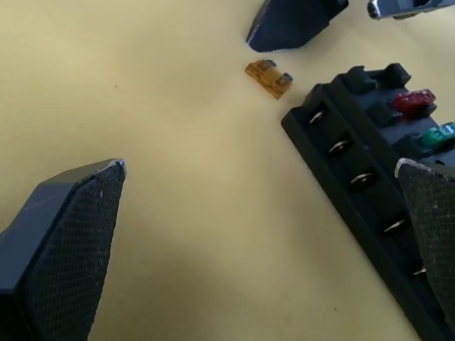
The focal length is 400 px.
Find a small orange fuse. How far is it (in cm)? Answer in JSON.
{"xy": [277, 82], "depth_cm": 17.3}
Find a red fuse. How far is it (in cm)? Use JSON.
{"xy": [408, 103], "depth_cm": 15.3}
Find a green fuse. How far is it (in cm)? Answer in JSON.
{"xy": [440, 135], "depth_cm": 13.9}
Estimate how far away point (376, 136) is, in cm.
14.4
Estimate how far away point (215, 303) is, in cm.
11.1
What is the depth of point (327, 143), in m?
0.158
